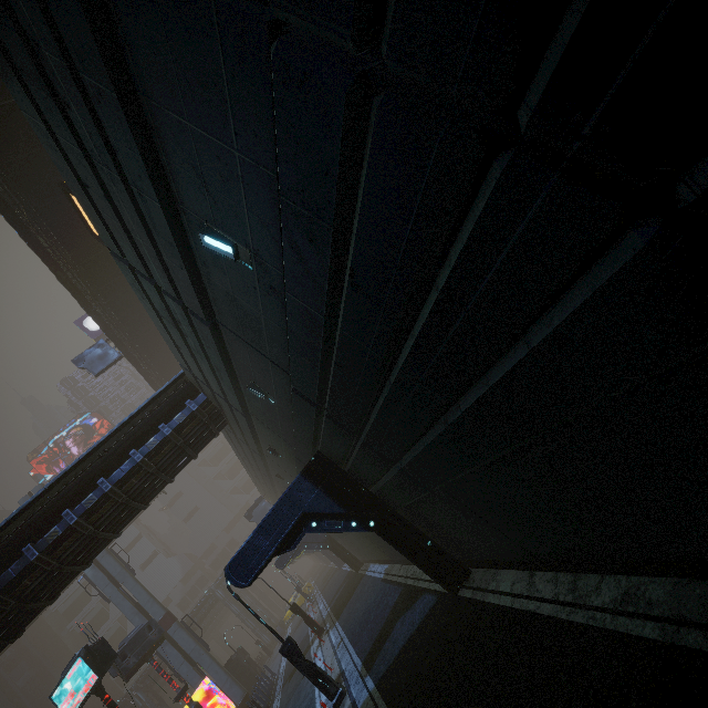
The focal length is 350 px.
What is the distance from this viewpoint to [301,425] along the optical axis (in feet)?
30.3

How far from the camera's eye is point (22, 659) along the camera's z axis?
2827 inches

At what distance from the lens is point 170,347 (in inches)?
504

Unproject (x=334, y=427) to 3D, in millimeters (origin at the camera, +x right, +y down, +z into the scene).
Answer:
(-422, 1602, 7711)

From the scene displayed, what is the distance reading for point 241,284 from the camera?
6.11 meters

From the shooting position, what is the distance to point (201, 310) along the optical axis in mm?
7680

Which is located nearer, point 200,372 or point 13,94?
point 13,94

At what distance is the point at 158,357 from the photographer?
30.5 m

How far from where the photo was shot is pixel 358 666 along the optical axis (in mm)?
12031

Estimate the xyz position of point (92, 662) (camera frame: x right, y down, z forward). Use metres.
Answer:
(-11.77, 13.86, 15.92)

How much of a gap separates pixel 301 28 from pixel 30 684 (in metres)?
114

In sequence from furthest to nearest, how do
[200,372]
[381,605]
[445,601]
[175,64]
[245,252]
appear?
[381,605]
[200,372]
[445,601]
[245,252]
[175,64]

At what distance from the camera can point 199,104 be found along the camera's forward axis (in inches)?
146

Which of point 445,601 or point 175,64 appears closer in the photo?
point 175,64

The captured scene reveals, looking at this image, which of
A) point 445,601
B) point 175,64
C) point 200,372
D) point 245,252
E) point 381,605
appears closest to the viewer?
point 175,64

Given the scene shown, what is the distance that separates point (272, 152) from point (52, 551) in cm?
1546

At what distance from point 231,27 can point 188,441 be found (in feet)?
48.7

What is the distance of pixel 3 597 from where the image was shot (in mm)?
11195

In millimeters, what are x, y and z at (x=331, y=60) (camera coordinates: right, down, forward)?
(-159, -2060, 2482)

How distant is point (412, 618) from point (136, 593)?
30.6m

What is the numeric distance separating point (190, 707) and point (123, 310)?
24936 millimetres

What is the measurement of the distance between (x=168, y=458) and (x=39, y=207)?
13.9 m

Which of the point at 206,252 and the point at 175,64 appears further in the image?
the point at 206,252
